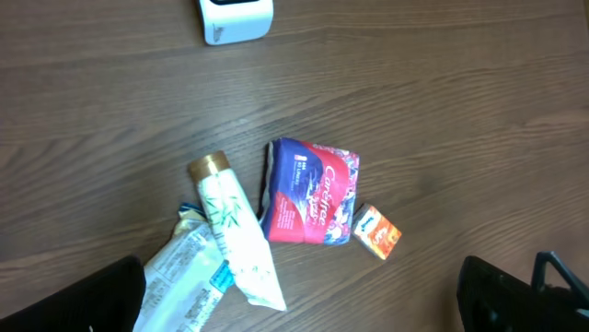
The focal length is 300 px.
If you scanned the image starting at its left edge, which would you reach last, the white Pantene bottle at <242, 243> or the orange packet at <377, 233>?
The orange packet.
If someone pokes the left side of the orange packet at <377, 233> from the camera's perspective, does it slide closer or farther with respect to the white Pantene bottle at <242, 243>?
Farther.
